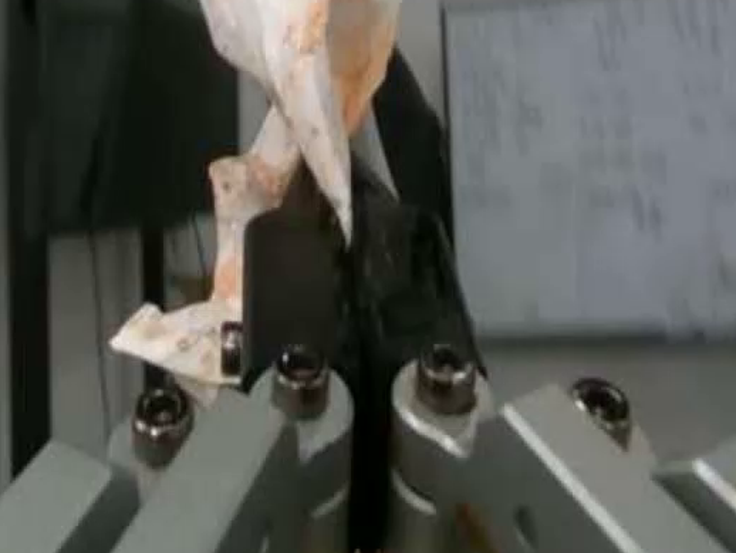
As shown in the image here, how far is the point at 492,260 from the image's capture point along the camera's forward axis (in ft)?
9.19

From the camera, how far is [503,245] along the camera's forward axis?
2793 mm

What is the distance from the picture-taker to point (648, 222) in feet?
9.12

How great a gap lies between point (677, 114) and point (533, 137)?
514 millimetres

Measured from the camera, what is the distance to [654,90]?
272.1 centimetres

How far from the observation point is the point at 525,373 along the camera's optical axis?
2975 millimetres

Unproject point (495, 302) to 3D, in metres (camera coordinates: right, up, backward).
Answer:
(0.483, -0.070, -2.816)

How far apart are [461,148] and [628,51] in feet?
2.17

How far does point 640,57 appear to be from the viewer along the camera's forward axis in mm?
2691

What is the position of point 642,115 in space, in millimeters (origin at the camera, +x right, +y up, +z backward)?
(1016, 457, -2733)

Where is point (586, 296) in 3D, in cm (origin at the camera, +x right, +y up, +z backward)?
(82.0, -5.0, -281.1)

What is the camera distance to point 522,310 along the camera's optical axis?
2.82 m

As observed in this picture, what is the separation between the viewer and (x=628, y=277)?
280.3cm

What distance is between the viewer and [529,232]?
2.79 metres
